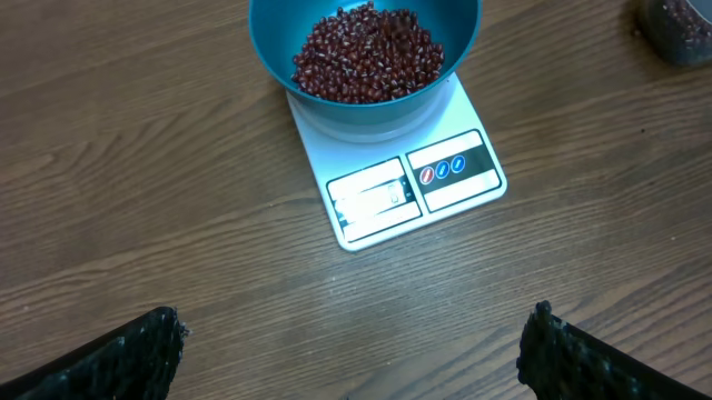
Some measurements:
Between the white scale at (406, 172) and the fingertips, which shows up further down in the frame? the fingertips
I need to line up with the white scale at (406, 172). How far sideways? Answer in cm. 4.2 centimeters right
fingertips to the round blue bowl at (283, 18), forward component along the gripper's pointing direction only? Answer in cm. 26.1 centimeters
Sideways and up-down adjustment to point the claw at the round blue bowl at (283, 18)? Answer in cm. 6.1 centimeters left; 7.7 centimeters up
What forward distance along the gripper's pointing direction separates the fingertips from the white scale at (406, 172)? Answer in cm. 21.8 centimeters
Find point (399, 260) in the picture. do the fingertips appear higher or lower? lower
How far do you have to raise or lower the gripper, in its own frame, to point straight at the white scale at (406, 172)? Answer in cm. 4.2 centimeters down
